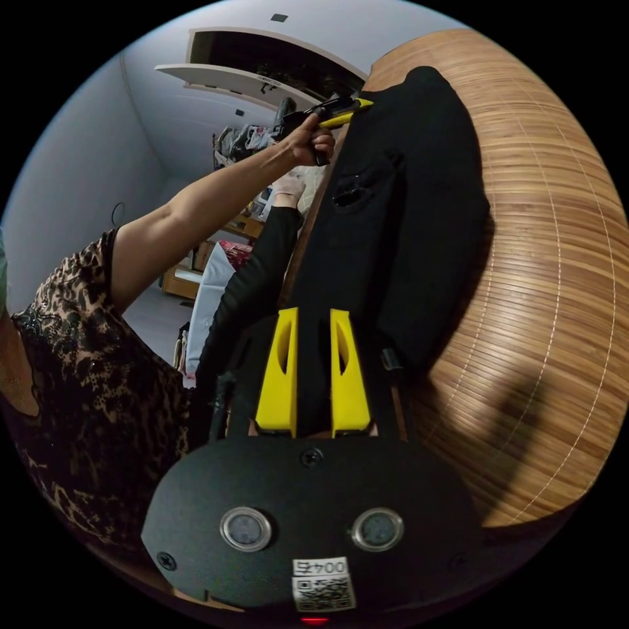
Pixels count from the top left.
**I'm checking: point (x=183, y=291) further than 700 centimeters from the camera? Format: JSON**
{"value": false}

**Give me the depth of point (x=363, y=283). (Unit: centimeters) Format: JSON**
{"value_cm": 16.7}

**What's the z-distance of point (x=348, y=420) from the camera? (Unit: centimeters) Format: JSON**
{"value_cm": 6.2}

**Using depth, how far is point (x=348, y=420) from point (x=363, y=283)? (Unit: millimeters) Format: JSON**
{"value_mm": 131}

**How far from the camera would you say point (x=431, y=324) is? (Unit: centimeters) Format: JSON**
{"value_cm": 12.9}

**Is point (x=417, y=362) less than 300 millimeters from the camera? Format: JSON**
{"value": true}

